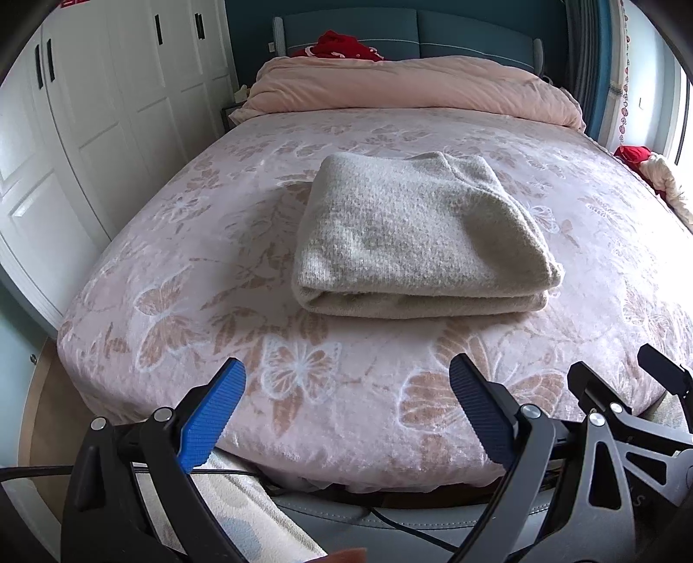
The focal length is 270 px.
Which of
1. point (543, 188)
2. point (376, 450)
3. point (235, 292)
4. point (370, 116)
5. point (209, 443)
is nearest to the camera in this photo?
point (209, 443)

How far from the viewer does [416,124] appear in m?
0.65

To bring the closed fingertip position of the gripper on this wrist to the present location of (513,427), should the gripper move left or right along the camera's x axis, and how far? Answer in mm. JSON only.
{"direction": "right", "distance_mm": 49}

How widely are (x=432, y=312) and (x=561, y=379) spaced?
0.14 metres

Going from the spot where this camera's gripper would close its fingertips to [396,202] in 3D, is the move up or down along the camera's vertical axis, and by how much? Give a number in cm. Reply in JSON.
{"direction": "up", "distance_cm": 10.9}

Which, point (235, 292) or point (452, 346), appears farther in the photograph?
point (235, 292)

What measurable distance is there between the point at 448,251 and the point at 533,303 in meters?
0.10

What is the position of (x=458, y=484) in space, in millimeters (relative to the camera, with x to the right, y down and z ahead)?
(104, 186, 178)

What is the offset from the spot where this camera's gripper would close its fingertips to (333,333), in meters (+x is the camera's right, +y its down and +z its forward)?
(-0.010, 0.008, 0.093)

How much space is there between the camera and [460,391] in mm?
94

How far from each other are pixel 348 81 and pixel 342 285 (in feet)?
3.09

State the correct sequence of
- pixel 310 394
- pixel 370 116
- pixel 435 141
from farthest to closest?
1. pixel 370 116
2. pixel 435 141
3. pixel 310 394

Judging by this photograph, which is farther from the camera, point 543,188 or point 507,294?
point 543,188

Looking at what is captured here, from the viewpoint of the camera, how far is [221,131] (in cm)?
151.0

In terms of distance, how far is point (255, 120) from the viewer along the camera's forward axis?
0.81 meters

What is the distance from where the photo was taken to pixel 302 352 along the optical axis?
0.21 meters

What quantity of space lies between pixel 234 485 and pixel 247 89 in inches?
80.02

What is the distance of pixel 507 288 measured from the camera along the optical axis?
0.19 metres

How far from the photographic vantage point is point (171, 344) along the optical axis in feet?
0.72

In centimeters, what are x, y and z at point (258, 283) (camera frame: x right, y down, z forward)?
(-9.0, 0.1, 26.8)

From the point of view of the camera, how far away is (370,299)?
0.21 metres

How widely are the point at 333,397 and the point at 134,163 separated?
4.335ft

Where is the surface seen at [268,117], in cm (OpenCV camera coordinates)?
(-28.3, -61.2, 82.2)

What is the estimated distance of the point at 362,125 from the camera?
0.65 metres

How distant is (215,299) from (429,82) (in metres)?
1.05

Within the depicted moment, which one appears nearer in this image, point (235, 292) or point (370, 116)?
point (235, 292)

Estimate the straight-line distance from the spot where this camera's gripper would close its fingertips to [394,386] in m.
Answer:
0.08
